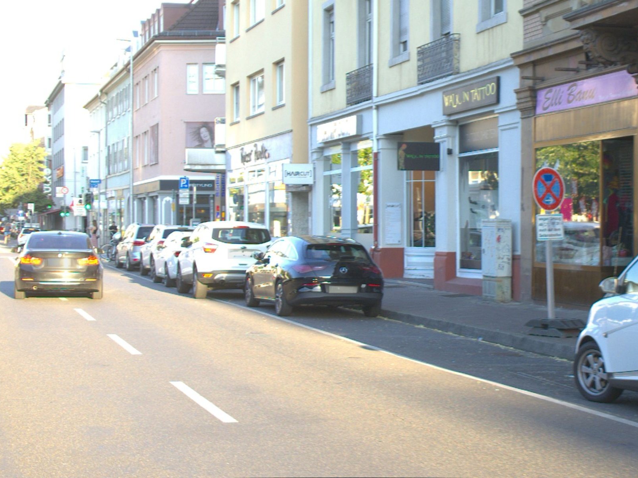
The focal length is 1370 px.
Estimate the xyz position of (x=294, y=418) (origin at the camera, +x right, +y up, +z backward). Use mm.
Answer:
(-200, -1441, -11052)

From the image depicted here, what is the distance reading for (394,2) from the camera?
33306mm

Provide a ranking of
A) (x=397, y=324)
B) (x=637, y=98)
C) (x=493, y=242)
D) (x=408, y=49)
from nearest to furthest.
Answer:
1. (x=637, y=98)
2. (x=397, y=324)
3. (x=493, y=242)
4. (x=408, y=49)

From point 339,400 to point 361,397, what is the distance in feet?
0.69

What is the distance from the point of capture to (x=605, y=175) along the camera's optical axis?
24.9 m

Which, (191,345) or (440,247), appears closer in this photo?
(191,345)

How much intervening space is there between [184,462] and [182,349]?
8.35 meters

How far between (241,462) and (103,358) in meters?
7.03

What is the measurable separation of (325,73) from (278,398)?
28190mm

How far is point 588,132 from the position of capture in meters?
22.5

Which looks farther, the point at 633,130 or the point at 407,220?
the point at 407,220

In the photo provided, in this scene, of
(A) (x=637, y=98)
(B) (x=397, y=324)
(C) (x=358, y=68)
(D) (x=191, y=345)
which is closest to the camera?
(D) (x=191, y=345)

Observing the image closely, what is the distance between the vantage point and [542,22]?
24.4 metres

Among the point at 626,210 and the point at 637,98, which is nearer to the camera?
the point at 637,98

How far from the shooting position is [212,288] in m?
29.4

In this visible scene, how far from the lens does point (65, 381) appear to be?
44.2 ft

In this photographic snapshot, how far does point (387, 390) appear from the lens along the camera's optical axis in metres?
13.4

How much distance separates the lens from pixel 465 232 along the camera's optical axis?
28747mm

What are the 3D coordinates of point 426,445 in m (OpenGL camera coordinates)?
(0.77, -1.47, -9.81)

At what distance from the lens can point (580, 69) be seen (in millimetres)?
22386

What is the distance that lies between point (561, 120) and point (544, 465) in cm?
1508

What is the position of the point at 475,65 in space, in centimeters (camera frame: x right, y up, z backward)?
(318, 352, -2772)

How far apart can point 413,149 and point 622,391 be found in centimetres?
1697
